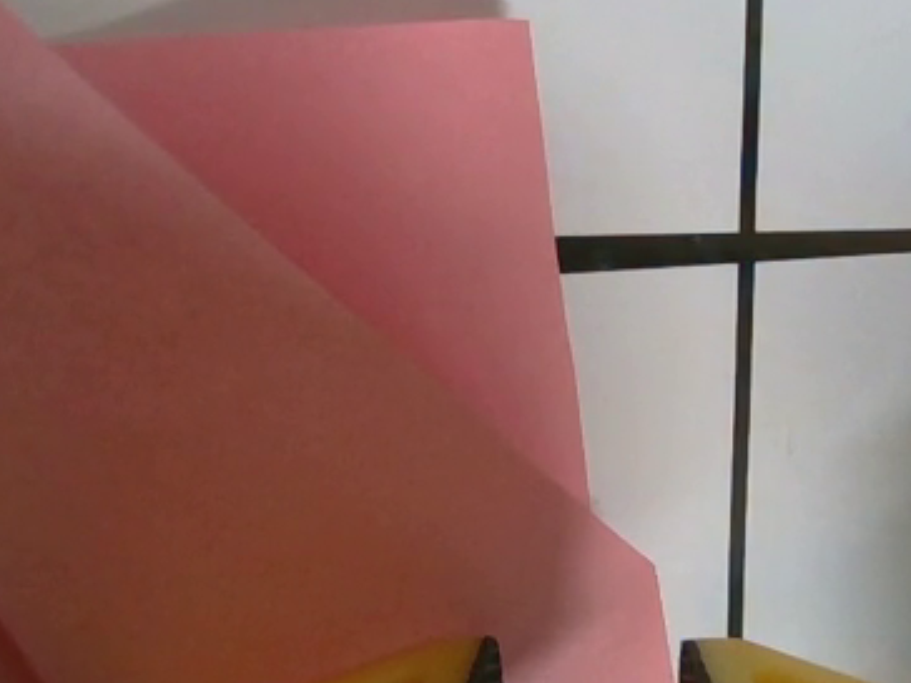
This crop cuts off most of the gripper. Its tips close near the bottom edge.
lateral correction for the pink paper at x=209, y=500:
left
